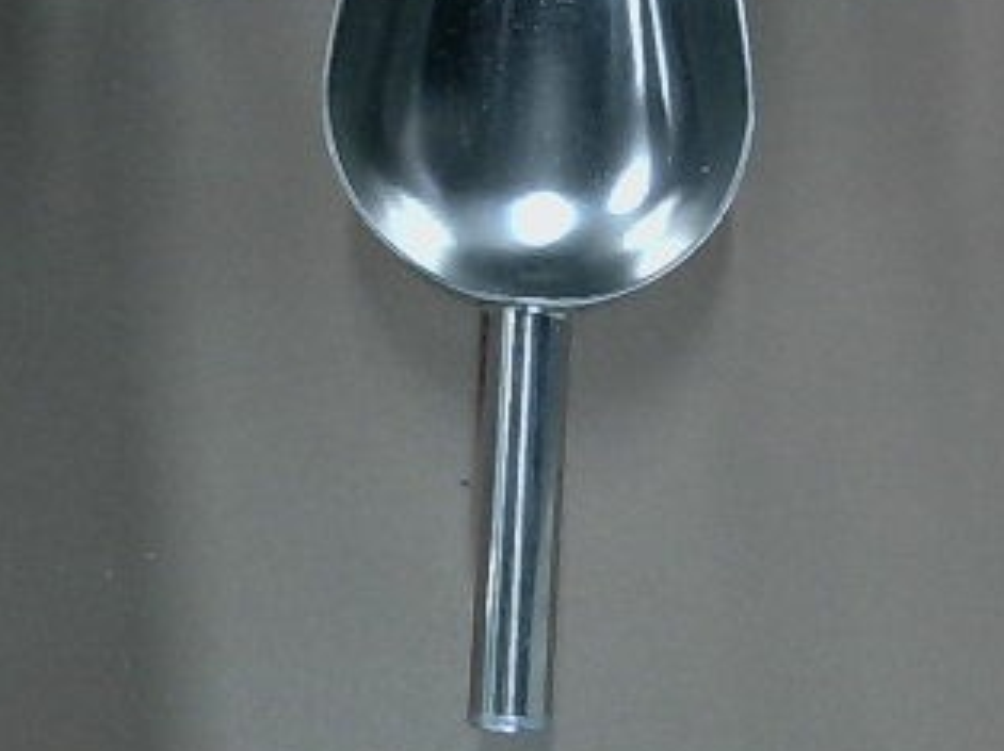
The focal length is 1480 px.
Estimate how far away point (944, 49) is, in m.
0.38
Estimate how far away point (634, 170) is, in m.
0.34
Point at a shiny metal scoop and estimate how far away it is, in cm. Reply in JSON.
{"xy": [538, 30], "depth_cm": 33.9}
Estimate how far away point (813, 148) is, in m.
0.38
